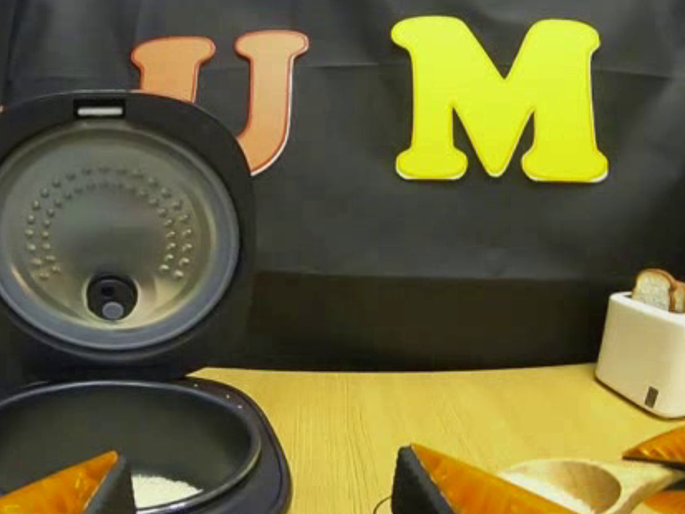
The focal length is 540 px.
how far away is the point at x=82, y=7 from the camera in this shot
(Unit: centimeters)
It's about 77.7 cm away.
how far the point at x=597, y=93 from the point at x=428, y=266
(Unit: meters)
About 0.396 m apart.
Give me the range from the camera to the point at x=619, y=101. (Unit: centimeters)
I'd estimate 68.7 cm.
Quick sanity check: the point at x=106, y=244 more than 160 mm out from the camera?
Yes.
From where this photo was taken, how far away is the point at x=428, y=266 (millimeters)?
Close to 776 mm.
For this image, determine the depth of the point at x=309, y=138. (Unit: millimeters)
Its depth is about 772 mm.
